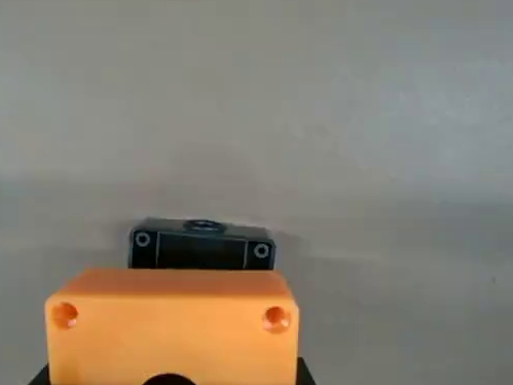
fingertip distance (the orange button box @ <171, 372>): 0.038 metres
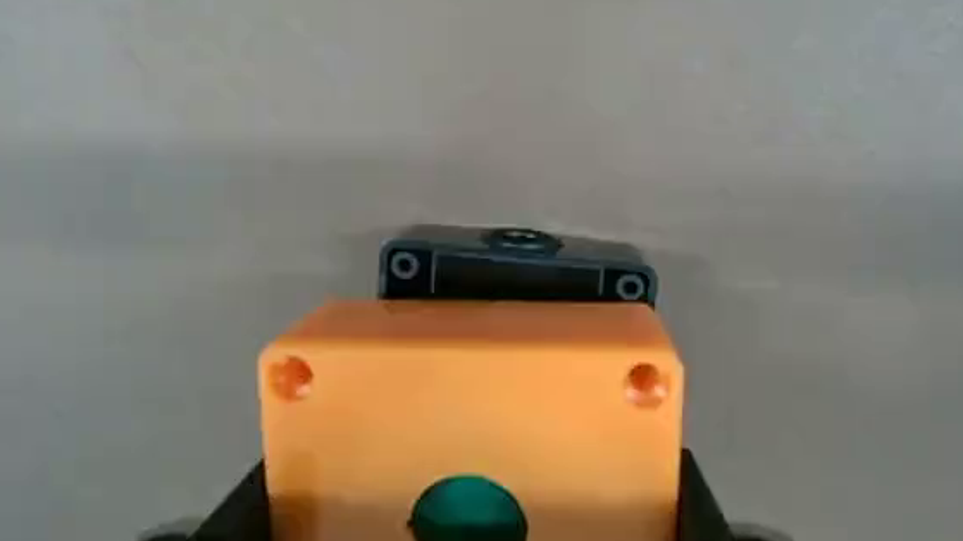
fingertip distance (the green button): 0.035 metres
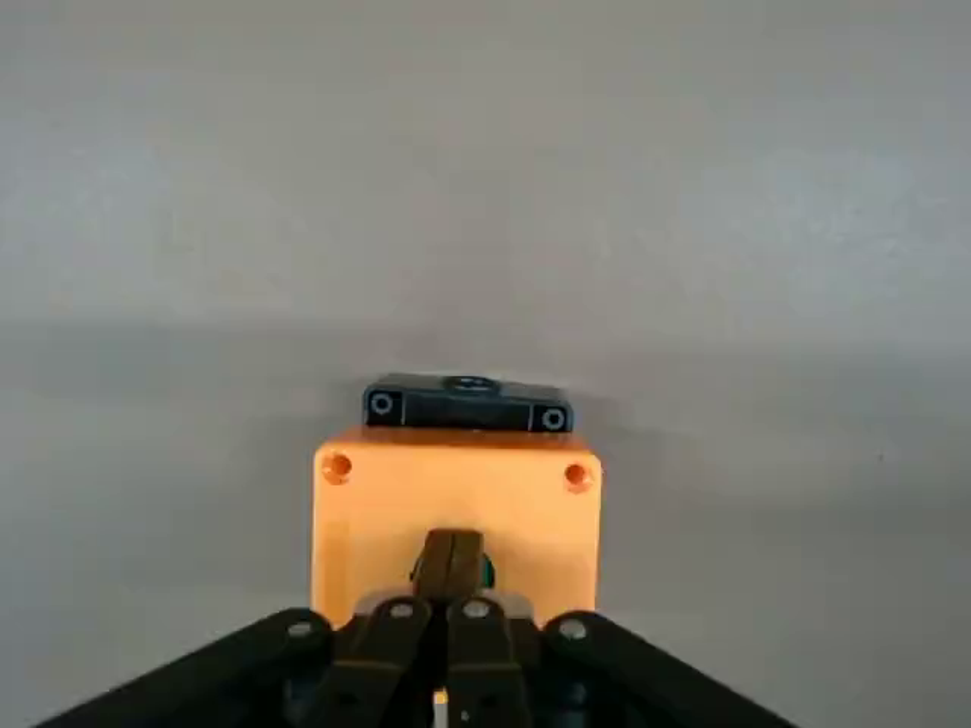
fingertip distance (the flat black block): 0.054 metres
